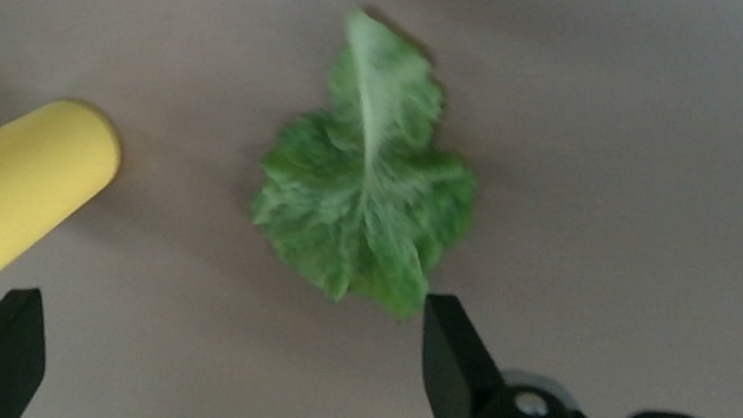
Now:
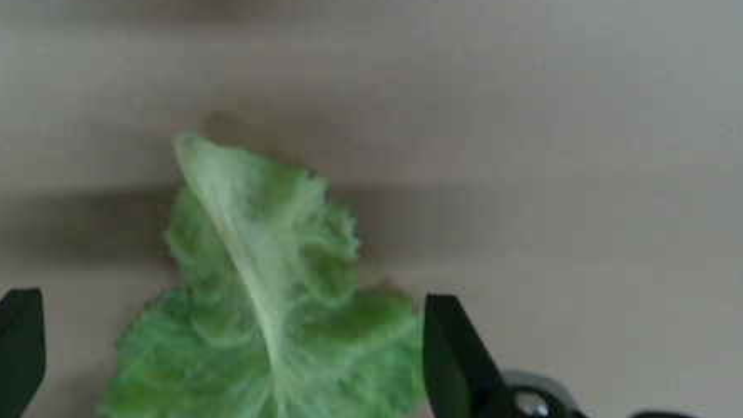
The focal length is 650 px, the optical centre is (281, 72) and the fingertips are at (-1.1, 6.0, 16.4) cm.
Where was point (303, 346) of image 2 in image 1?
[387, 162]
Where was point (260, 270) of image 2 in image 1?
[373, 104]
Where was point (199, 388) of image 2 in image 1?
[319, 173]
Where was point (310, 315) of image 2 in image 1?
[398, 148]
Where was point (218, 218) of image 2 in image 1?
[357, 64]
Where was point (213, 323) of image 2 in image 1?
[338, 132]
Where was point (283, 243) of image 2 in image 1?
[392, 91]
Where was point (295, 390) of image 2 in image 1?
[375, 191]
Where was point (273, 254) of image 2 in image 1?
[383, 96]
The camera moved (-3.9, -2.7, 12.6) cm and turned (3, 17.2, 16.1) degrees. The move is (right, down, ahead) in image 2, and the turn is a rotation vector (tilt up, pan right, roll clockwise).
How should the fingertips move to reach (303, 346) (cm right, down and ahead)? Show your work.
Match in image 1: (387, 162)
Lens distortion: small
With the camera's turn undone = (387, 162) rotated by (-3, -17.2, -16.1) degrees = (219, 190)
Shift in y = 190 - 346 = -156 px
Pixels from centre = 190 - 72 = 118 px
Depth = (focal length * move down - pixels from centre * move ahead) / shift = (650 * (-2.7) - 118 * 12.6) / (-156) = (-1755 - 1486.8) / (-156) = -3241.8 / (-156) = 20.8 cm
Right of the camera = (x - centre x) * depth / focal length = (303 - 281) * 20.8 / 650 = 0.7 cm
Down from the camera = (y - centre y) * depth / focal length = (346 - 72) * 20.8 / 650 = 8.8 cm
From the fingertips = (right, down, depth) - fingertips = (0.7, 8.8, 20.8) - (-1.1, 6.0, 16.4) = (1.8, 2.8, 4.4) cm
Would the fingertips close on that exact spot? no
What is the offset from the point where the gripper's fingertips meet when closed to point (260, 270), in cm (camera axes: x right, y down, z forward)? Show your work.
Match in image 1: (373, 104)
Lens distortion: small
With the camera's turn undone = (373, 104) rotated by (-3, -17.2, -16.1) degrees = (189, 139)
Shift in y = 139 - 270 = -131 px
Pixels from centre = 139 - 72 = 67 px
Depth = (focal length * move down - pixels from centre * move ahead) / shift = (650 * (-2.7) - 67 * 12.6) / (-131) = (-1755 - 844.2) / (-131) = -2599.2 / (-131) = 19.8 cm
Right of the camera = (x - centre x) * depth / focal length = (260 - 281) * 19.8 / 650 = -0.6 cm
Down from the camera = (y - centre y) * depth / focal length = (270 - 72) * 19.8 / 650 = 6.0 cm
From the fingertips = (right, down, depth) - fingertips = (-0.6, 6.0, 19.8) - (-1.1, 6.0, 16.4) = (0.5, 0.0, 3.4) cm
Would the fingertips close on that exact spot? no
